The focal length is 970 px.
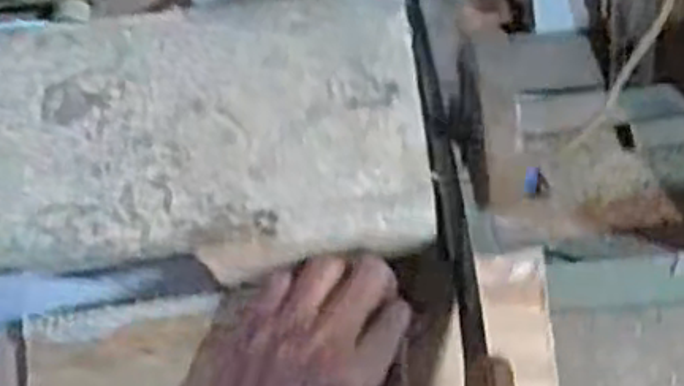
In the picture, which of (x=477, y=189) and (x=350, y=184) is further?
(x=477, y=189)

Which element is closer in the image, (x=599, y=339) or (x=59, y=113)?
(x=59, y=113)

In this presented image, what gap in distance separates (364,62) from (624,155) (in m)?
0.93

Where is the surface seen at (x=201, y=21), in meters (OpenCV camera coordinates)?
(-0.064, -0.080, 0.465)

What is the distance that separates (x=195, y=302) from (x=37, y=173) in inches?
3.70

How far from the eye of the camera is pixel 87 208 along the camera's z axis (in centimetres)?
43.4

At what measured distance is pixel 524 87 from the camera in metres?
1.31

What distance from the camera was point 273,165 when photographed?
0.43 m

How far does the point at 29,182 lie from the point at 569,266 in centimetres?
92.7

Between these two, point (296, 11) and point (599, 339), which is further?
point (599, 339)

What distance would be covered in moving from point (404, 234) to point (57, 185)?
0.488 ft

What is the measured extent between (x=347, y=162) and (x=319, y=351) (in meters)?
0.08

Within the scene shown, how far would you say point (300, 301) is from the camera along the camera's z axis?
1.419ft

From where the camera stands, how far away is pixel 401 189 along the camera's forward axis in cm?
42.6

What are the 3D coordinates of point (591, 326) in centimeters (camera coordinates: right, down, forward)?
(32.6, 17.6, 123.9)

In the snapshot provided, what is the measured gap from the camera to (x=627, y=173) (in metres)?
1.30

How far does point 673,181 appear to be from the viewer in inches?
51.46

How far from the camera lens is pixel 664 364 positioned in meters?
1.20

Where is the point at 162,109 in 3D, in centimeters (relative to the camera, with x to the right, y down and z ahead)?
(-7.8, -3.7, 44.7)

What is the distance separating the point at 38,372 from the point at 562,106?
0.96 metres

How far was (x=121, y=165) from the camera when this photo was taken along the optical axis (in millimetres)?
437
